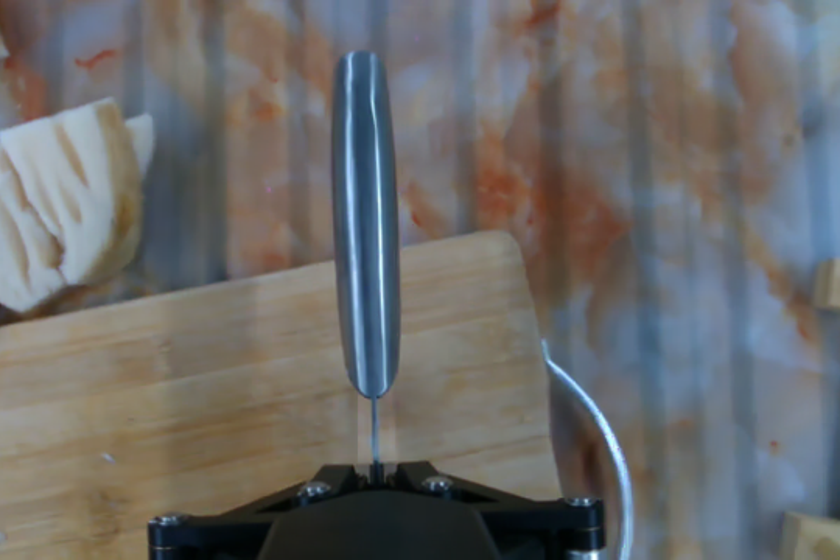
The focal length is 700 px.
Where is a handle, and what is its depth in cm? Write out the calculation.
Location: (367, 251)
Endpoints: (335, 226), (397, 223)
Apparent size = sqrt((397 - 335)^2 + (226 - 223)^2) = 62 px
Actual size: about 1.5 cm
Depth = focal length * actual size / apparent size = 700 * 1.5 / 62 = 16.9 cm
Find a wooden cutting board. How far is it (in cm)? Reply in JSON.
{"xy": [77, 422], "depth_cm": 31.5}
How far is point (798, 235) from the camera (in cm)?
32.4
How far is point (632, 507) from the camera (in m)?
0.314
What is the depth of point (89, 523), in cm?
31.1
